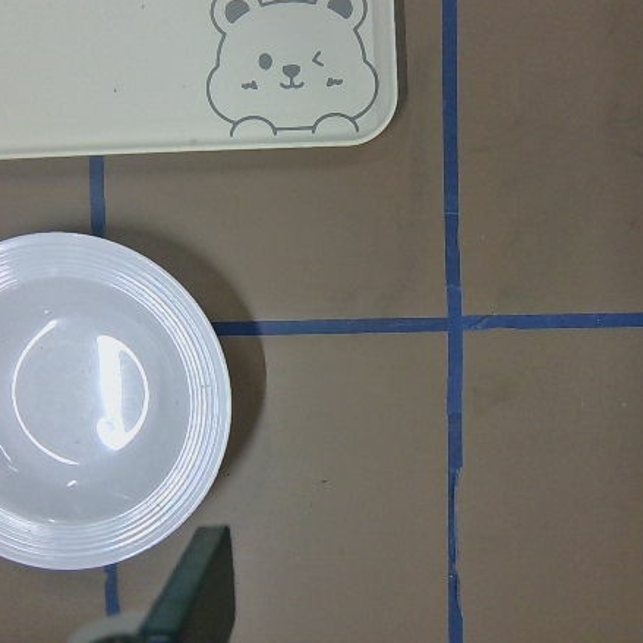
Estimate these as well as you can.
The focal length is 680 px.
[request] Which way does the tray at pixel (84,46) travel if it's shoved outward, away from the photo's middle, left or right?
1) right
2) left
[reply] 2) left
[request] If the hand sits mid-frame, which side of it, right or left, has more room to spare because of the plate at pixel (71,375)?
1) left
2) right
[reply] 2) right
